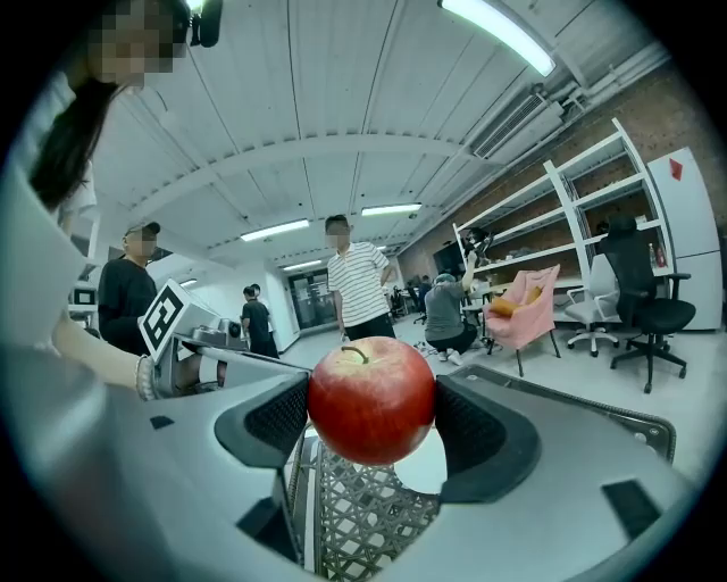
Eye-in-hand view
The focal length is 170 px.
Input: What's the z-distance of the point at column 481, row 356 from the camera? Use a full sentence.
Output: The range from the camera to the point at column 481, row 356 is 1.78 m.
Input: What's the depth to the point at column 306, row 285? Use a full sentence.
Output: The z-distance from the camera to the point at column 306, row 285 is 5.54 m.
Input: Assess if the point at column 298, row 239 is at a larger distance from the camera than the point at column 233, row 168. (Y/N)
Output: Y
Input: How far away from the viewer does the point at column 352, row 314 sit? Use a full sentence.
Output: The point at column 352, row 314 sits 1.33 m from the camera.
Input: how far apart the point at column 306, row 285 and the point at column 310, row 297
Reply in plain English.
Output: Straight-line distance, the point at column 306, row 285 to the point at column 310, row 297: 0.41 m.
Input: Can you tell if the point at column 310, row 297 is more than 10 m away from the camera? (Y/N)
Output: N
